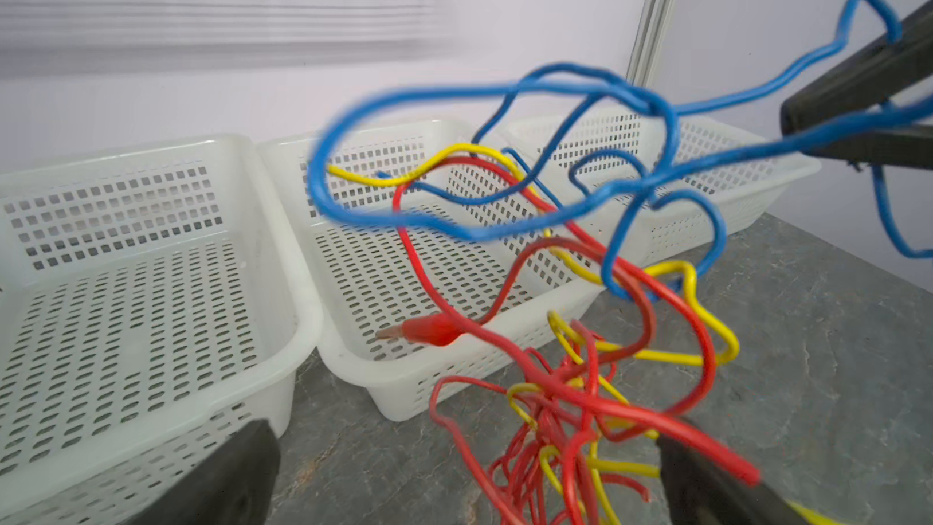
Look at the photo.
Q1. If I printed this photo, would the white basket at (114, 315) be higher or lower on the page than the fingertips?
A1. Higher

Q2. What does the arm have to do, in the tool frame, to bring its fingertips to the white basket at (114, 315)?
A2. Left by 30.8cm, down by 13.8cm, forward by 21.9cm

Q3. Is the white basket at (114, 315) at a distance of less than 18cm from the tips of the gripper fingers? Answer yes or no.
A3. No

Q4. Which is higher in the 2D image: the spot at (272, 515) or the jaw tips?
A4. The jaw tips

